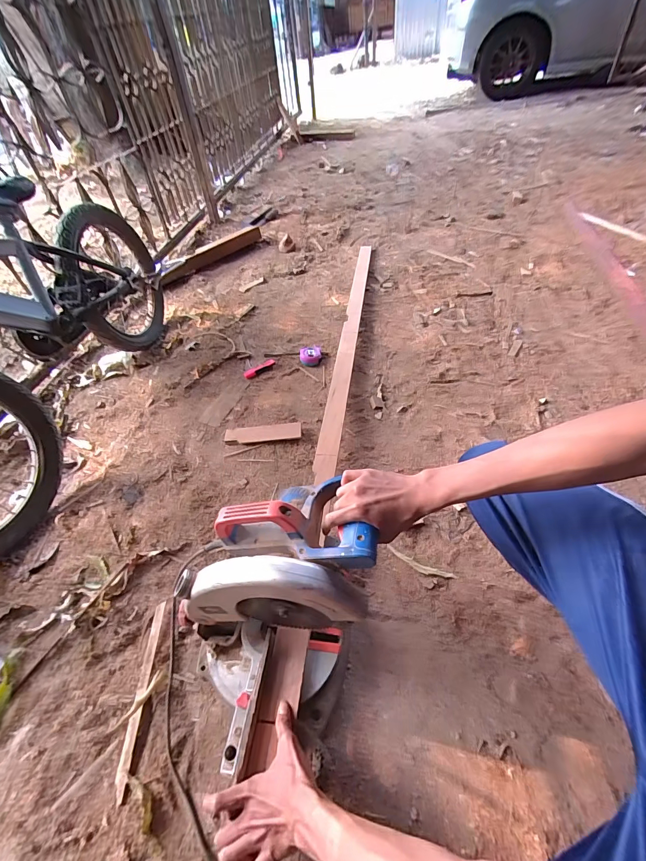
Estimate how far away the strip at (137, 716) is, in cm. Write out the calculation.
Edge pixels: (165, 600), (115, 805)
Actual span ≈ 34.8 cm
Span in the image = √((165 - 115)² + (805 - 600)²) = 211 px
Focal length ≈ 370 px
Depth = focal length · actual span / span in the image = 370 · 34.8 / 211 = 61.0 cm
